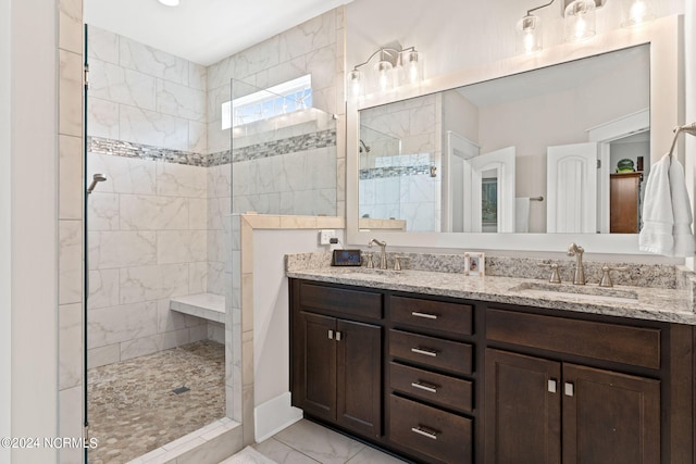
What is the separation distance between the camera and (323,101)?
9.43 ft

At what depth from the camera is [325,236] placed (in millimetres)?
2572

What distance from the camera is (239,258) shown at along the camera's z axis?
2045 millimetres

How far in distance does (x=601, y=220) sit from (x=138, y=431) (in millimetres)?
2631

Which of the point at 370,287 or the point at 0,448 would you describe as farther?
the point at 370,287

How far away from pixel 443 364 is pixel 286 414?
1.10m

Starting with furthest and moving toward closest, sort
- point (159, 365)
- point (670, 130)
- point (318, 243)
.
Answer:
point (159, 365)
point (318, 243)
point (670, 130)

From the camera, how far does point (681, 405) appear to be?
1.21 metres

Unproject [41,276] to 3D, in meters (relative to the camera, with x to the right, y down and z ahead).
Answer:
(-0.88, 0.13, 1.08)

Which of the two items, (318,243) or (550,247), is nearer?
(550,247)

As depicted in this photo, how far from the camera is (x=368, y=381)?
76.5 inches

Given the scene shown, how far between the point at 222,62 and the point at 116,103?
1.08m

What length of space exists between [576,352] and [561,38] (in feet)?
5.11

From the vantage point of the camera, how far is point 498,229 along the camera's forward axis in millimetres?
2100

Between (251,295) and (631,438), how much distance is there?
175 centimetres

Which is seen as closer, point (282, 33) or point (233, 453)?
point (233, 453)

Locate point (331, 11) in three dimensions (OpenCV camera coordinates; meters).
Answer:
(-0.13, -1.66, 2.81)

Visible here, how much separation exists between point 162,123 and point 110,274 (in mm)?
1434

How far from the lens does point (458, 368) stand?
164 cm

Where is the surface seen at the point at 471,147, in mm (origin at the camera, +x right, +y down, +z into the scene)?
(731, -502, 2209)

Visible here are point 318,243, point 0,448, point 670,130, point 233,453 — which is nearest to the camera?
point 0,448

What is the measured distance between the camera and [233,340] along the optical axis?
6.81 feet

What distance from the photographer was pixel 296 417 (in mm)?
2285
